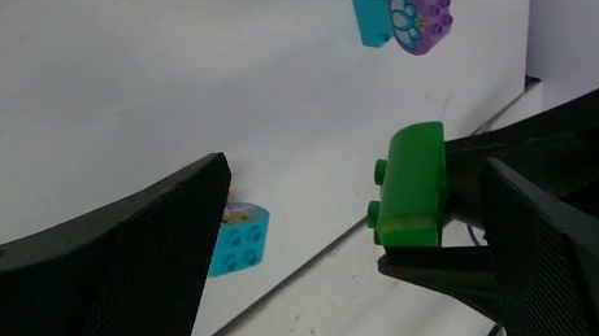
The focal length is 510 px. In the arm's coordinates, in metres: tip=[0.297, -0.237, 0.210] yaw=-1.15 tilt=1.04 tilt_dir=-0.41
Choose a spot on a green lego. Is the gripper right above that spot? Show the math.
Green lego: pixel (408, 216)
Where the gripper would land: (69, 71)
Offset right in the picture ≈ 0.007 m
Offset up in the picture ≈ -0.015 m
Picture right, in the arm's axes = (cos(yaw), sin(yaw)) = (cos(-1.15), sin(-1.15)) = (0.408, -0.913)
Picture up, in the arm's axes = (-sin(yaw), cos(yaw)) = (0.913, 0.408)
Move = offset right × picture right + offset up × picture up = 0.007 × (0.408, -0.913) + (-0.015) × (0.913, 0.408) = (-0.011, -0.013) m
Target = tip + move = (0.297, -0.237) + (-0.011, -0.013) = (0.286, -0.250) m
Distance to move = √((-0.011)² + (-0.013)²) = 0.017 m
Lined up (within 0.02 m)? 0.017 < 0.02, so yes
